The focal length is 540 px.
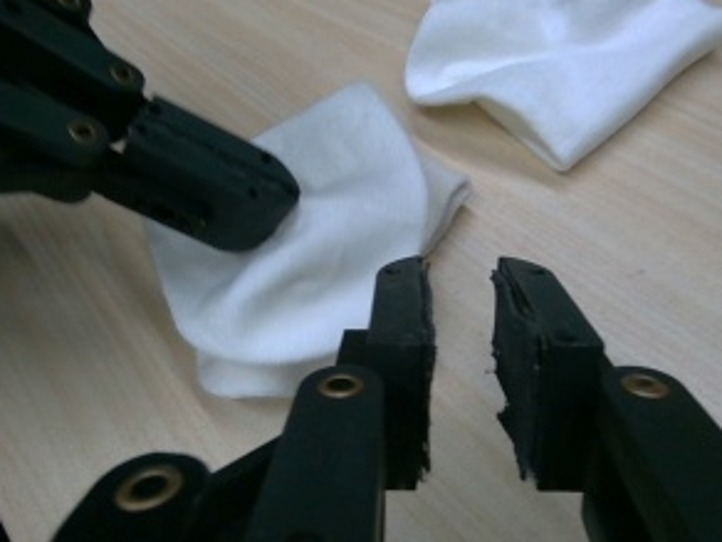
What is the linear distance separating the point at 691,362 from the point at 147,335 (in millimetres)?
151

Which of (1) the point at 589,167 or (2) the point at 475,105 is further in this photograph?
(2) the point at 475,105

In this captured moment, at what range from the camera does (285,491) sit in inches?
1.96

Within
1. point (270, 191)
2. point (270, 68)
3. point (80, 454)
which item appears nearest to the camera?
point (270, 191)

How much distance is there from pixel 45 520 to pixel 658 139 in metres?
0.204

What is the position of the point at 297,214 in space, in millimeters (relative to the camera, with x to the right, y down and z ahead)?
(-15, -14, 133)

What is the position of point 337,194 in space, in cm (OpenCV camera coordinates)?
(-0.5, -1.9, 13.2)

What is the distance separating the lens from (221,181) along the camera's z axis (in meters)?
0.117

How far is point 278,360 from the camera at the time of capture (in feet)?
0.411

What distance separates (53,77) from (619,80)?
0.151m

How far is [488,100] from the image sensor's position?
0.164 meters

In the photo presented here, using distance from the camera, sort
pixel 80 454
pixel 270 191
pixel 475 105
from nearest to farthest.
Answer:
pixel 270 191 → pixel 80 454 → pixel 475 105

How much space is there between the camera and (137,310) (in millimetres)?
172

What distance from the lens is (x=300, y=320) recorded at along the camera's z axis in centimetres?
13.0

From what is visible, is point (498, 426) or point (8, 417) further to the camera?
point (8, 417)

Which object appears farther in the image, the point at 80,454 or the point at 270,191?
the point at 80,454

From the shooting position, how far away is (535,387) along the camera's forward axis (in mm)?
71

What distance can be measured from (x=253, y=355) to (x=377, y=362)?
6.5 cm

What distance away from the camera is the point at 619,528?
0.062 metres

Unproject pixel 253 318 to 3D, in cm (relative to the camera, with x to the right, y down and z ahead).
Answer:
(-2.6, 1.2, 13.6)

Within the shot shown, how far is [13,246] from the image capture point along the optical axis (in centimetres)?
19.7

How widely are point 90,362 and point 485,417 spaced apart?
0.116 meters

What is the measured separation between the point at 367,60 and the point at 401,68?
0.59 inches
